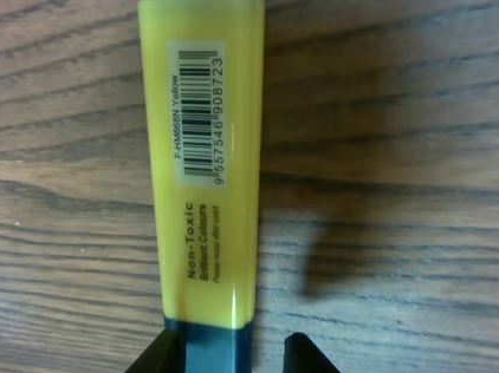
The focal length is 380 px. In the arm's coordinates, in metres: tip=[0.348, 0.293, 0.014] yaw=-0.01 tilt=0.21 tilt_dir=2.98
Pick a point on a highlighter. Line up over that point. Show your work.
Highlighter: pixel (200, 33)
Where the gripper would land: (238, 347)
Offset right in the image ≈ -0.009 m
Offset up in the image ≈ 0.071 m
Image right, in the arm's axes = (cos(yaw), sin(yaw)) = (cos(-0.01), sin(-0.01)) = (1.000, -0.010)
Image up, in the arm's axes = (-sin(yaw), cos(yaw)) = (0.010, 1.000)
Move = offset right × image right + offset up × image up = -0.009 × (1.000, -0.010) + 0.071 × (0.010, 1.000) = (-0.008, 0.071) m
Goal = tip + move = (0.348, 0.293) + (-0.008, 0.071) = (0.340, 0.364) m
Distance to move = √((-0.008)² + 0.071²) = 0.071 m
Lined up before the move (within 0.02 m)? 0.071 ≥ 0.02, so no
